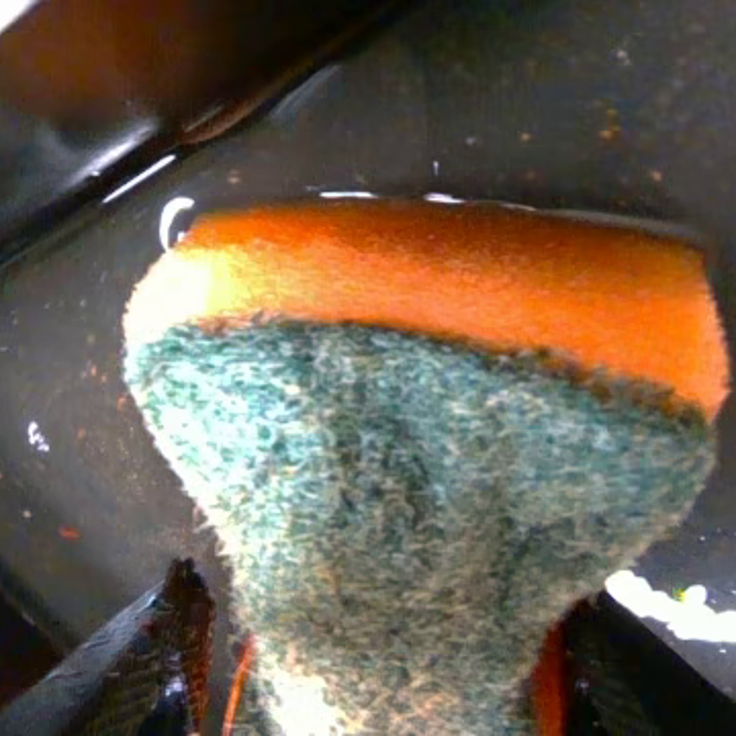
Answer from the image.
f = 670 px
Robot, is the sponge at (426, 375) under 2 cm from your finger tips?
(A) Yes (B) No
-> (B)
